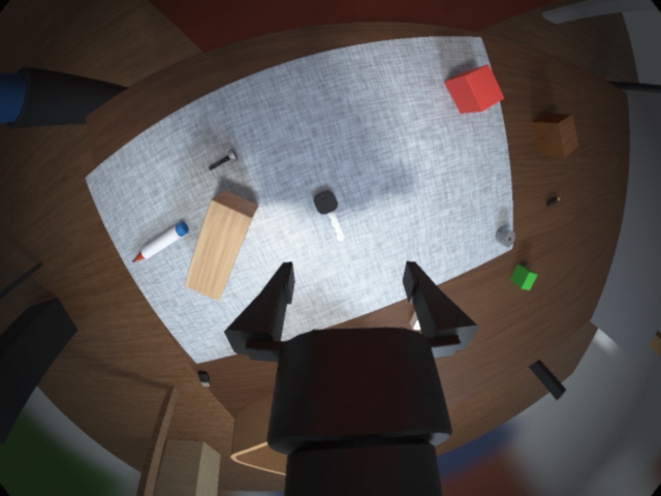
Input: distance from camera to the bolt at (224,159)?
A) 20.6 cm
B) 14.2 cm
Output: A
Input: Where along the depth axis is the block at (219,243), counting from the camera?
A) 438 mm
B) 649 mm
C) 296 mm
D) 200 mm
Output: D
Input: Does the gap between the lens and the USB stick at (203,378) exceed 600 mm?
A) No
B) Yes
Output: A
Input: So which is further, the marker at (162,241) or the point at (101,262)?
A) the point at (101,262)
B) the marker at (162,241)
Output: A
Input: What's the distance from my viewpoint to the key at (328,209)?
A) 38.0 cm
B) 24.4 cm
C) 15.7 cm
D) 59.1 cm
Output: B
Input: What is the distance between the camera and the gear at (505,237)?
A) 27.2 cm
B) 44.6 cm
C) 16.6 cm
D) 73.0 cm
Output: A
